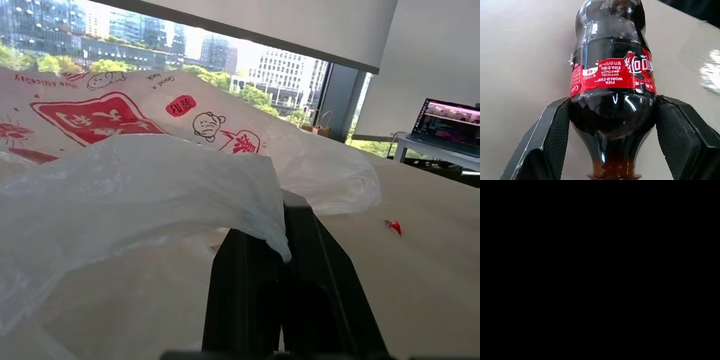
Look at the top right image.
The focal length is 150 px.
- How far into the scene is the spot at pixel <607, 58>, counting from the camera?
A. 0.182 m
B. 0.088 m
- B.
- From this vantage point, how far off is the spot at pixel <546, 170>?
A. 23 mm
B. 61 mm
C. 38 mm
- B.
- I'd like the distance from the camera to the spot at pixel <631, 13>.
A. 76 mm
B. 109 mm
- B.
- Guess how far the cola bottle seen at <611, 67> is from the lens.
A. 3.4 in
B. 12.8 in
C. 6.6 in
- A.
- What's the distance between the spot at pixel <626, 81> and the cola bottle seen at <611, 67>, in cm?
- 1.2 cm
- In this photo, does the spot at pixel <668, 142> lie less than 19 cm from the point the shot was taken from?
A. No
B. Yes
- B.
